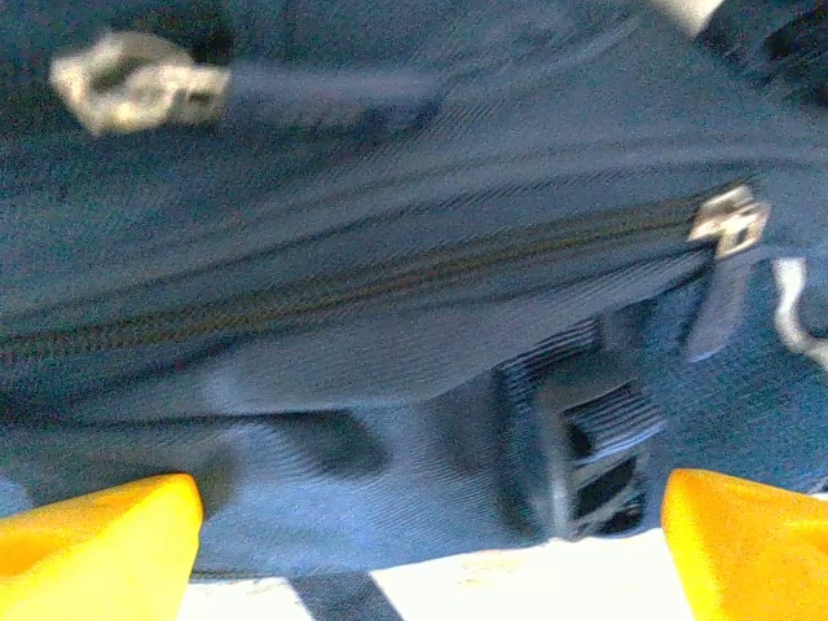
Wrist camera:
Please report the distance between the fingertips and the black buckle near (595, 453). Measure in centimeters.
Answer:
Something like 3.6 cm.
